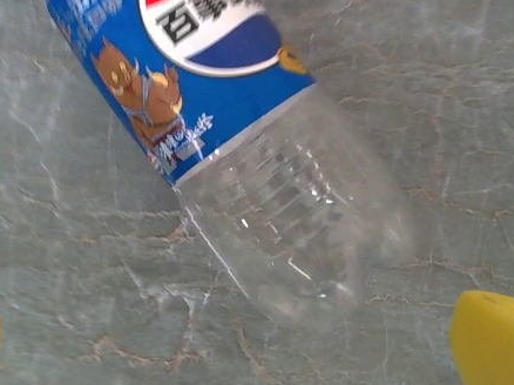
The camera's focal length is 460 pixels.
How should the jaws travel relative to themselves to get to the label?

Left: 1.7 centimetres, up: 4.2 centimetres and forward: 7.2 centimetres.

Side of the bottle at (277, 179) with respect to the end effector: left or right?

Right.

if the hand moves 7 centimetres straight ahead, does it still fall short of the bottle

No.

